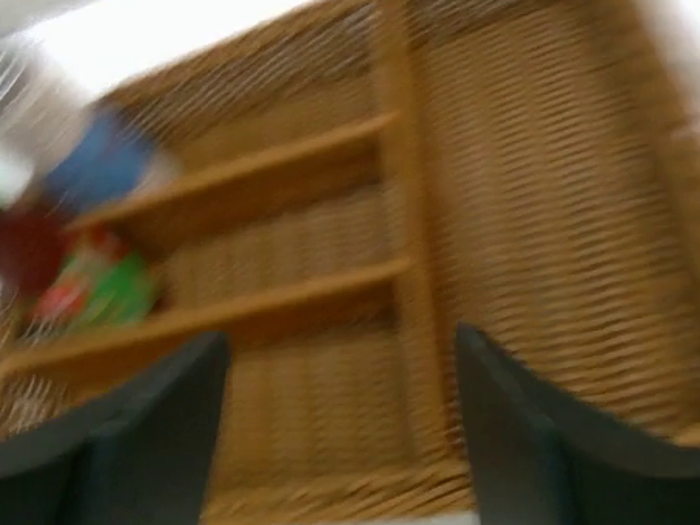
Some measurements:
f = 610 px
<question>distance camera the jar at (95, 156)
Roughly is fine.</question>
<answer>37 centimeters.</answer>
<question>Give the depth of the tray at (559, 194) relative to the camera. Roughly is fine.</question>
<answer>31 centimeters.</answer>
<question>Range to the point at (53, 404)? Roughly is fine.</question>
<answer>38 centimeters.</answer>
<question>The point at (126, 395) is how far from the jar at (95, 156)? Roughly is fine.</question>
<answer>31 centimeters.</answer>
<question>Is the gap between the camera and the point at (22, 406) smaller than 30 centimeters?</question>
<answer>No.</answer>
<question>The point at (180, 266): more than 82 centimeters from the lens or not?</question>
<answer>No.</answer>
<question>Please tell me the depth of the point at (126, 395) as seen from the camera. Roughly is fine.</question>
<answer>10 centimeters.</answer>
